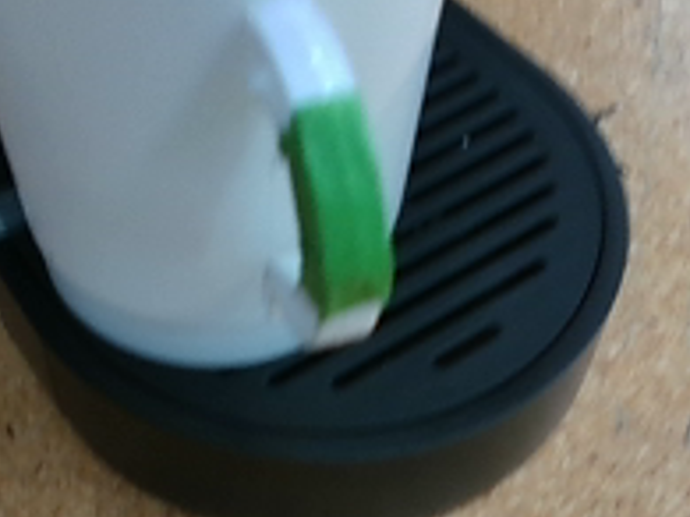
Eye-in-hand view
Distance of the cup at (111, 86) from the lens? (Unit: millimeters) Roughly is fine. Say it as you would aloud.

One hundred thirty millimetres

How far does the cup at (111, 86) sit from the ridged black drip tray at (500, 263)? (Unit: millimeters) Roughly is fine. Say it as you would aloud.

Ninety-one millimetres

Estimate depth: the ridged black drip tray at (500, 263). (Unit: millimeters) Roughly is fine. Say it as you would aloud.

One hundred ninety-eight millimetres

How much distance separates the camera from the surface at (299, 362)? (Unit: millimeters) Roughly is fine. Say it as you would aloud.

One hundred eighty-two millimetres

